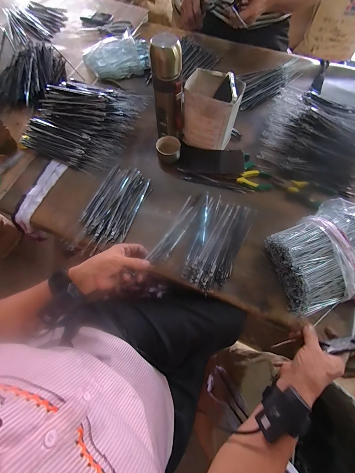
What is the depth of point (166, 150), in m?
0.560
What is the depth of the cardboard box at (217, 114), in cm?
54.2
